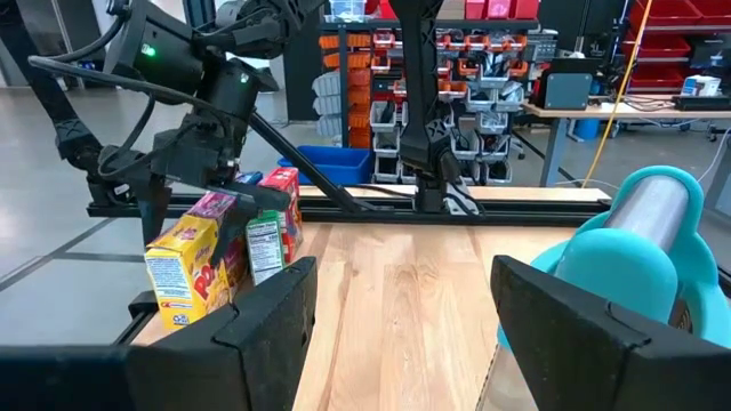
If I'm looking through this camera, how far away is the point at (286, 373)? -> About 7.8 cm
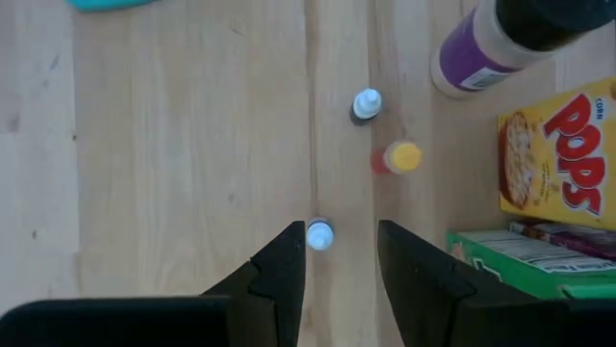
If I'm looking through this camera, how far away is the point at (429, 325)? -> About 6.9 cm
